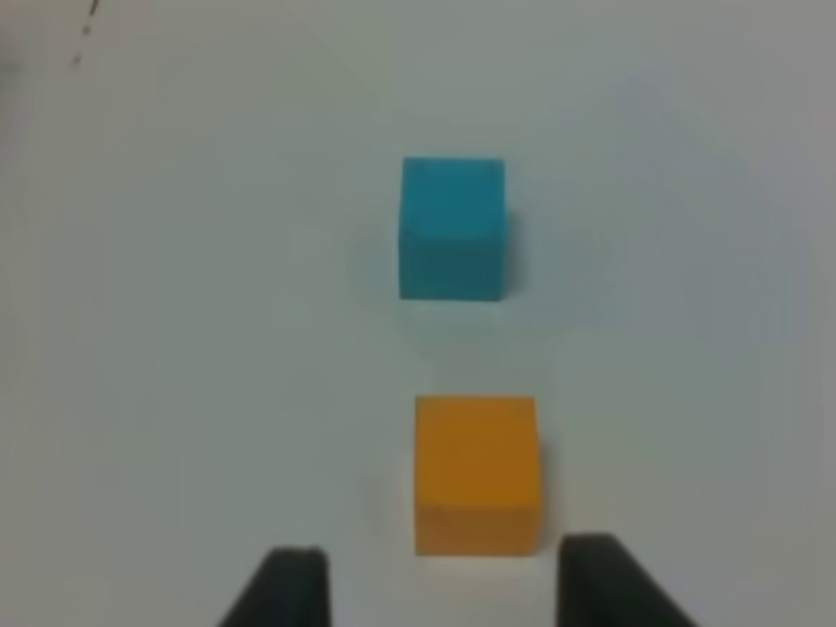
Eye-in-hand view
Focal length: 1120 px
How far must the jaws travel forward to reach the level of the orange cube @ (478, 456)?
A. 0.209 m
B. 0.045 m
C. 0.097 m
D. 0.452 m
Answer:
A
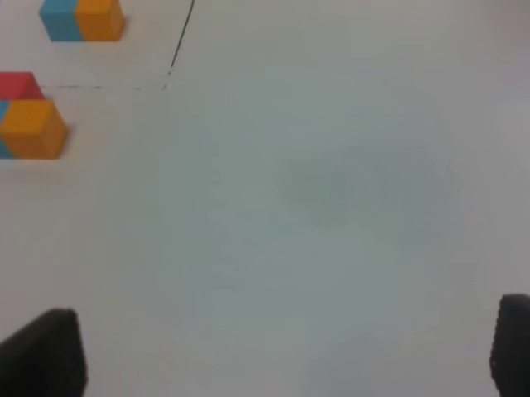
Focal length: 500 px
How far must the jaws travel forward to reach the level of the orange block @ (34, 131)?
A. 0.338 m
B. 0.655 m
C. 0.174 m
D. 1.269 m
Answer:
A
